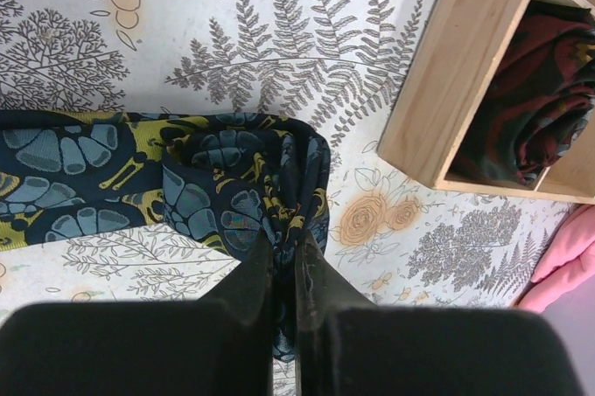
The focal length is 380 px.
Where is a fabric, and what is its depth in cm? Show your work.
Pixel: (532, 116)
Edges: (501, 179), (583, 9)
Size in the image = √((583 - 501)² + (179 - 9)²) = 189 px
Physical size ≈ 9.6 cm
Depth = focal length × physical size / size in the image = 380 × 9.6 / 189 = 19.3 cm
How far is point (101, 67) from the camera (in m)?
0.15
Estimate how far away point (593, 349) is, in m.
0.51
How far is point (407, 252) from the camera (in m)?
0.32
